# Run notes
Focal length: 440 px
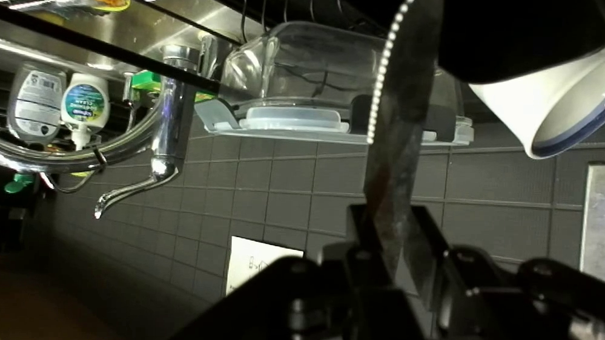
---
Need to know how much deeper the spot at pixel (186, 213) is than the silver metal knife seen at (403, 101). 69.5 cm
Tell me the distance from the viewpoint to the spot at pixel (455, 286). 10.9 cm
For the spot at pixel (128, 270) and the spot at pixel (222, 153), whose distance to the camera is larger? the spot at pixel (128, 270)
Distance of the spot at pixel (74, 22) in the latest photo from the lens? 72.2 cm
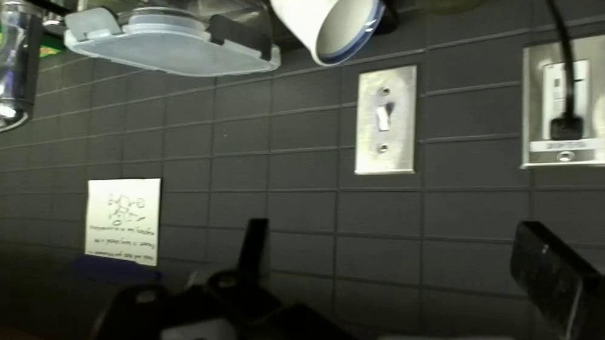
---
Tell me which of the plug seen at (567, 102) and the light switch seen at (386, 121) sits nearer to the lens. the plug
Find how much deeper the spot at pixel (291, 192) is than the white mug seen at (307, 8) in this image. 11.8 cm
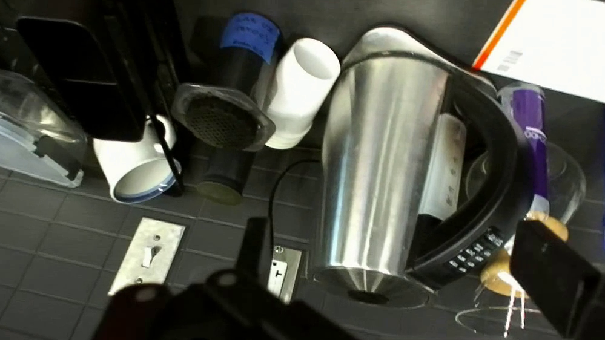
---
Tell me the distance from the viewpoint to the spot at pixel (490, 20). 40.5 cm
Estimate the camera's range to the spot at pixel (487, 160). 35.2 cm
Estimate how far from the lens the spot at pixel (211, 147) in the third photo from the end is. 79.5 cm
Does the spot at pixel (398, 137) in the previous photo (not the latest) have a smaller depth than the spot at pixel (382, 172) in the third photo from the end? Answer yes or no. no
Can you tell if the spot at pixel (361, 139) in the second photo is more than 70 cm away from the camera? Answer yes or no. no
